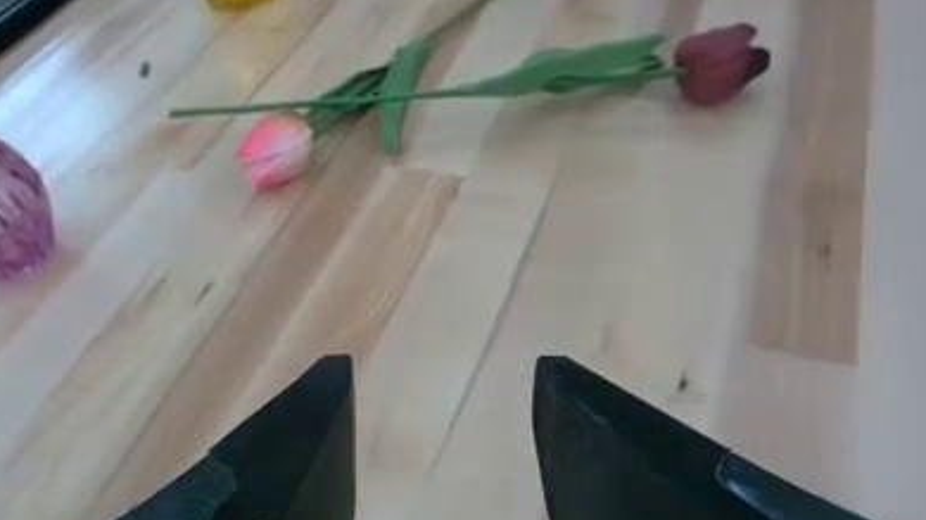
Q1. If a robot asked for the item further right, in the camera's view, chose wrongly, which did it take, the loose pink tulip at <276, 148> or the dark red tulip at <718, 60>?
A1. the loose pink tulip

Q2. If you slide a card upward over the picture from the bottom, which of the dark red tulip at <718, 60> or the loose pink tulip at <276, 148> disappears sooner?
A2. the loose pink tulip

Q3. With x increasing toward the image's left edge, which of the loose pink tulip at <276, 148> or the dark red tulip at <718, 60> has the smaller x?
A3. the dark red tulip

